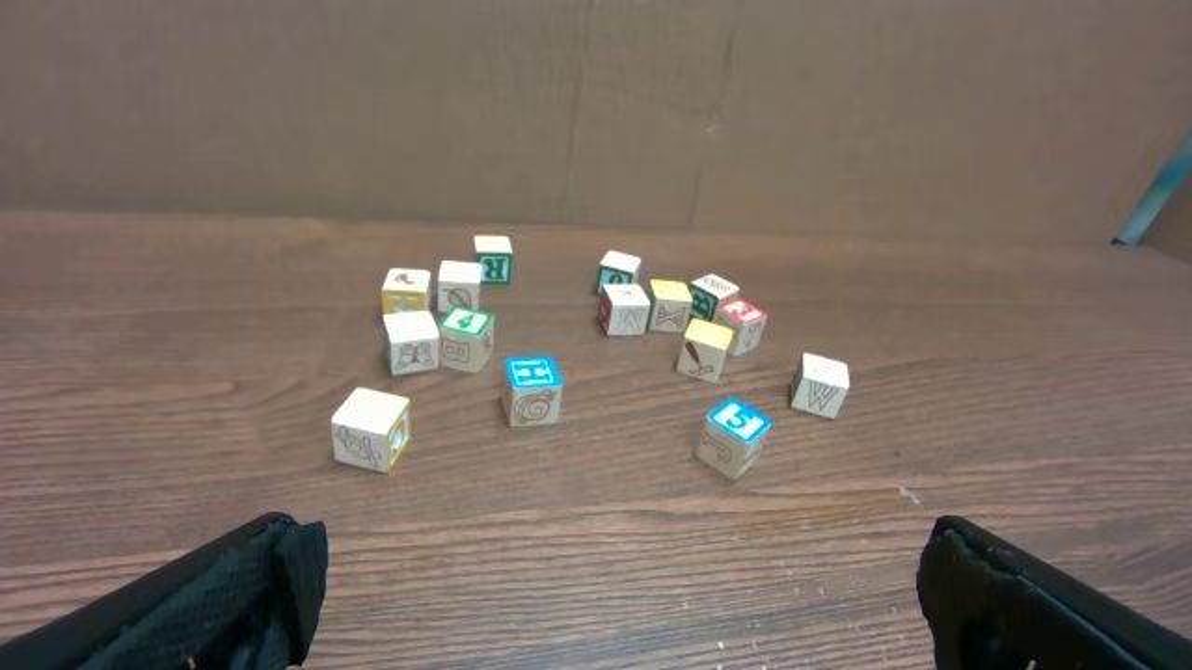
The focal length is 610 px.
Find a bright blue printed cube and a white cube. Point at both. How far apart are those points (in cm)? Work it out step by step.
Bright blue printed cube: pixel (734, 427), depth ≈ 35.0 cm
White cube: pixel (369, 421), depth ≈ 31.0 cm
Offset in the image plane ≈ 19.6 cm
Depth offset = 35.0 - 31.0 = 4.0 cm
Total distance = sqrt(offset in the image plane^2 + depth offset^2) = sqrt(19.6^2 + 4.0^2) = 20.0 cm
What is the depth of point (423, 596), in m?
0.27
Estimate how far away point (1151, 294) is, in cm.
72.3
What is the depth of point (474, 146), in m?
0.58
